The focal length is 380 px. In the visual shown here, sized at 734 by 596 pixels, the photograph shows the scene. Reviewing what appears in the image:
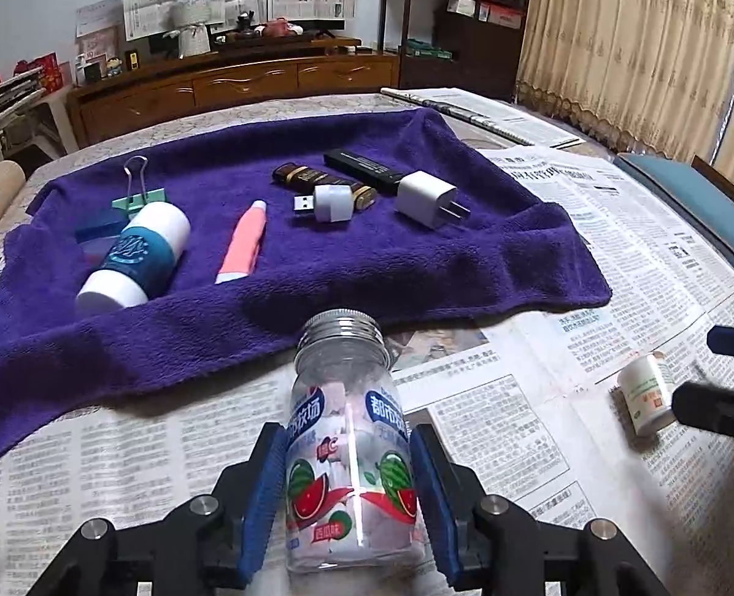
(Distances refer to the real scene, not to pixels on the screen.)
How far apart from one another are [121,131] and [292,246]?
1997 millimetres

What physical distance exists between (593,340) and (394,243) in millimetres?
129

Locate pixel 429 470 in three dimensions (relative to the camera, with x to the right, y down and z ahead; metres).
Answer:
(0.016, 0.042, 0.084)

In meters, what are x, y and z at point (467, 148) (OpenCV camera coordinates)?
(0.079, -0.117, 0.272)

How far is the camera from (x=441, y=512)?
0.071 m

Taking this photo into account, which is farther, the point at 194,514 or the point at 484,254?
the point at 484,254

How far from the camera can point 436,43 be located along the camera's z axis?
88.29 inches

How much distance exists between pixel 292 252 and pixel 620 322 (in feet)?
0.672

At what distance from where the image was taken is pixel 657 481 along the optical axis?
123mm

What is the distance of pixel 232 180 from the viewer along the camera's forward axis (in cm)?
27.7

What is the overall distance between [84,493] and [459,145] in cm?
32.2

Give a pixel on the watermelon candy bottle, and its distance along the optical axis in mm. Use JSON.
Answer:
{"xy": [350, 452], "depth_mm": 88}

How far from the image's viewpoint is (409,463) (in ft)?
0.312

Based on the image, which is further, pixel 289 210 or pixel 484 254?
pixel 289 210

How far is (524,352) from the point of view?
0.174 meters

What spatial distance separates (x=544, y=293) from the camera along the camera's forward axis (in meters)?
0.193

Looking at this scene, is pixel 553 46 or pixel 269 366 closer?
pixel 269 366

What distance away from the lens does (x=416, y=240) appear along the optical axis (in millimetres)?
227
